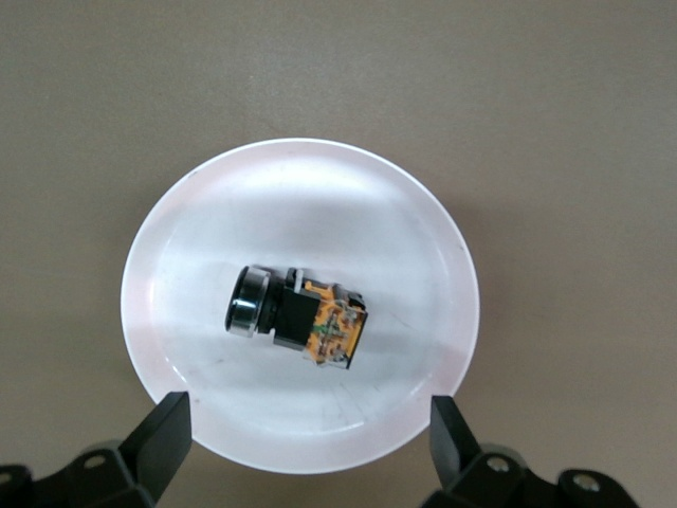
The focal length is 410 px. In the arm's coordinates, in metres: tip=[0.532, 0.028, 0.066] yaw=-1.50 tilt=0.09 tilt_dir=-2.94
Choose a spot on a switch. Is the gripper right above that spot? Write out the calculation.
Switch: pixel (295, 316)
Going straight down, the gripper lands at: (317, 355)
Gap right in the picture ≈ -0.011 m
Gap up in the picture ≈ 0.021 m
Picture right, in the arm's axes = (cos(yaw), sin(yaw)) = (cos(-1.50), sin(-1.50)) = (0.071, -0.997)
Picture up, in the arm's axes = (-sin(yaw), cos(yaw)) = (0.997, 0.071)
Move = gap right · picture right + gap up · picture up = -0.011 · (0.071, -0.997) + 0.021 · (0.997, 0.071) = (0.020, 0.012) m
Target = tip + move = (0.532, 0.028) + (0.020, 0.012) = (0.552, 0.040) m
Length of the move = √(0.020² + 0.012²) = 0.023 m
Lined up (within 0.02 m)? 0.023 ≥ 0.02, so no
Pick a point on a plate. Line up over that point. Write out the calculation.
Plate: pixel (159, 266)
Going straight down, the gripper lands at: (317, 355)
Gap right in the picture ≈ -0.083 m
Gap up in the picture ≈ 0.044 m
Picture right, in the arm's axes = (cos(yaw), sin(yaw)) = (cos(-1.50), sin(-1.50)) = (0.071, -0.997)
Picture up, in the arm's axes = (-sin(yaw), cos(yaw)) = (0.997, 0.071)
Move = gap right · picture right + gap up · picture up = -0.083 · (0.071, -0.997) + 0.044 · (0.997, 0.071) = (0.038, 0.086) m
Target = tip + move = (0.532, 0.028) + (0.038, 0.086) = (0.570, 0.114) m
Length of the move = √(0.038² + 0.086²) = 0.094 m
Lined up to begin with (within 0.02 m)? 0.094 ≥ 0.02, so no
